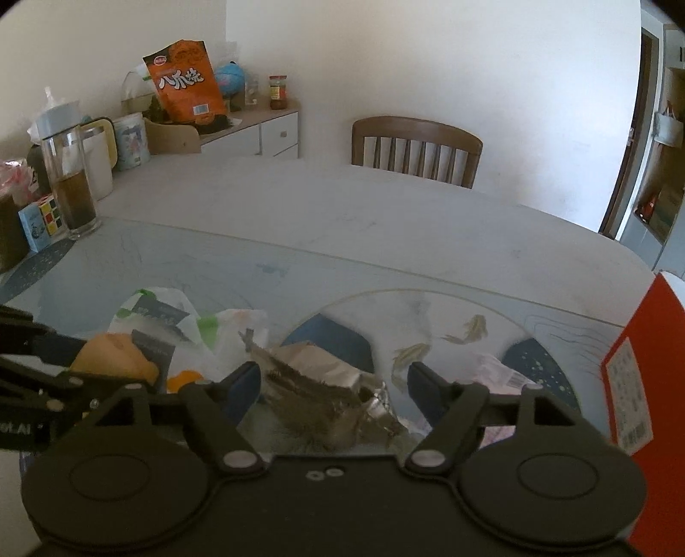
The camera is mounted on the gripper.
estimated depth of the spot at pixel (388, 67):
35.6 in
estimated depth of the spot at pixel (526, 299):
11.2 in
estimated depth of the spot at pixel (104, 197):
18.3 in
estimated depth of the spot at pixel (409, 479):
2.0 in
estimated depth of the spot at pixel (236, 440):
2.4 in
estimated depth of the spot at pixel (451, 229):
15.2 in
